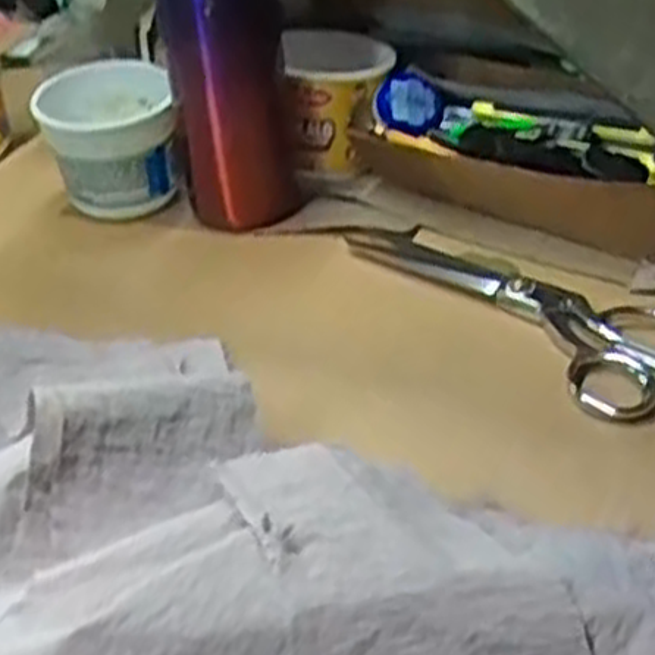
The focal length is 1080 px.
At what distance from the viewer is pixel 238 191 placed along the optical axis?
70.2 cm

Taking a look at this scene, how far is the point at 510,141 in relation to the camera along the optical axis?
638 mm

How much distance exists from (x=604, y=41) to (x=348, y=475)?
23.7 centimetres

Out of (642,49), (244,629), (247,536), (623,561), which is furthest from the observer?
(642,49)

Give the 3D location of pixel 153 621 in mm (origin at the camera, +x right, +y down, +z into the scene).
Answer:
(-52, 88, 326)

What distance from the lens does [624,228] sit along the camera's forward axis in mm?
617

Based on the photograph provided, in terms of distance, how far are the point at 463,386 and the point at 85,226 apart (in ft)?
0.976

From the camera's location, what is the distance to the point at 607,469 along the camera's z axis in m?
0.501

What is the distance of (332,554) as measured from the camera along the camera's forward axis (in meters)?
0.362

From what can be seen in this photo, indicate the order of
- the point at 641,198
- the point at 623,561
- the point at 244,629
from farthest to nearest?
the point at 641,198 > the point at 623,561 > the point at 244,629

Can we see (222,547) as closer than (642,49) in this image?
Yes

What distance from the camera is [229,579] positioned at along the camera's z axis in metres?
0.345

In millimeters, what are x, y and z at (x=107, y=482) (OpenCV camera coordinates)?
(-86, 61, 431)

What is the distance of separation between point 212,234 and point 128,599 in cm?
39.9

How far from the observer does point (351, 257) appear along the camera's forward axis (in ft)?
2.193

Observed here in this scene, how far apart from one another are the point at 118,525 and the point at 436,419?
197mm

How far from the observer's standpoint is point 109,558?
37.4 centimetres

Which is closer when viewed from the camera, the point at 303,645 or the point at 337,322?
the point at 303,645

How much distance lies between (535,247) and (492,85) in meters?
0.140

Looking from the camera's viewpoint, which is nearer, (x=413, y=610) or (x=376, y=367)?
(x=413, y=610)

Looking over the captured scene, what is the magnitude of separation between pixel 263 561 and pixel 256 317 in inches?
12.28

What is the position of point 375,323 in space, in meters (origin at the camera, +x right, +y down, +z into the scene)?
(0.028, -0.002, 0.626)

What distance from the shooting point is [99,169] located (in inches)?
27.54
